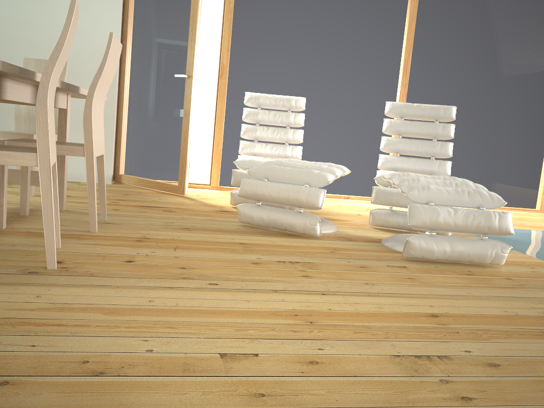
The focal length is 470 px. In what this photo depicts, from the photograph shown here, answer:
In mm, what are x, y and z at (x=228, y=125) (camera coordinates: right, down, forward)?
(-430, -638, 4675)

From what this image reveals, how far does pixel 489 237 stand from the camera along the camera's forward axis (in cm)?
341

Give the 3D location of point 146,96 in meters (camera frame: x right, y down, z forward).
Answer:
(-1.12, -0.83, 4.23)

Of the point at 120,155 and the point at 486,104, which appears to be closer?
the point at 120,155

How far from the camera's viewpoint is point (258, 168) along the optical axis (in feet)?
9.94

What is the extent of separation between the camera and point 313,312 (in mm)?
1601

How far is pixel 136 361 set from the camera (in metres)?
1.15

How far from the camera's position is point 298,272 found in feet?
6.78

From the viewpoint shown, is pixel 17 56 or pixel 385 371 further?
pixel 17 56

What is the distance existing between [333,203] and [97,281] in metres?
3.10

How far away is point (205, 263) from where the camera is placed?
206 centimetres

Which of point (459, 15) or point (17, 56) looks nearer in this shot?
point (17, 56)

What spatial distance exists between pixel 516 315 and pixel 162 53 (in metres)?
3.42

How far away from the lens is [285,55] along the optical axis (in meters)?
4.69

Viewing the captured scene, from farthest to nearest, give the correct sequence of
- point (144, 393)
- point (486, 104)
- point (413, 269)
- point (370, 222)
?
point (486, 104)
point (370, 222)
point (413, 269)
point (144, 393)

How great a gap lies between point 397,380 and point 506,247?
1578mm

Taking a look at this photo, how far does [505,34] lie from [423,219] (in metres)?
3.69

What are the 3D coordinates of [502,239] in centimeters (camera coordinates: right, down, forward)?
(165, 36, 338)

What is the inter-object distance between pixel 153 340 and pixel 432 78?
4523 millimetres

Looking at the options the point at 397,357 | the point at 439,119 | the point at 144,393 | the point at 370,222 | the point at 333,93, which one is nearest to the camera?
the point at 144,393

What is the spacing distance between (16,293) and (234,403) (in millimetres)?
905

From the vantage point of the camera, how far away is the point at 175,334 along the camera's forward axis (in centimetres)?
133

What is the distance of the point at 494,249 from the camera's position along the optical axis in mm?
2447
